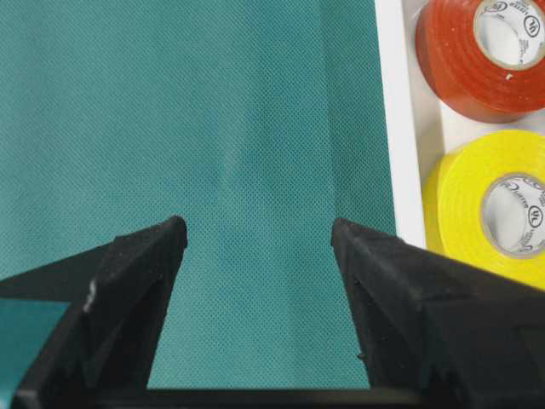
What's the depth of the yellow roll at 494,205 in this frame? Reply in plain English. -> 25.1 centimeters from the camera.
Does the spot at pixel 291,346 or the spot at pixel 149,271 sit farther from the camera? Reply in plain English. -> The spot at pixel 291,346 is further.
If I drew a straight line from the yellow roll at 494,205 to the spot at pixel 387,385, how long would it be? Reply in plain English. -> About 16.1 centimeters.
dist the spot at pixel 373,134 to the spot at pixel 68,218? Reply in plain English. -> Roughly 13.5 centimeters in a straight line.
Which has more distance from the camera: the spot at pixel 387,385 or the spot at pixel 373,134? Reply in plain English. -> The spot at pixel 373,134, by depth.
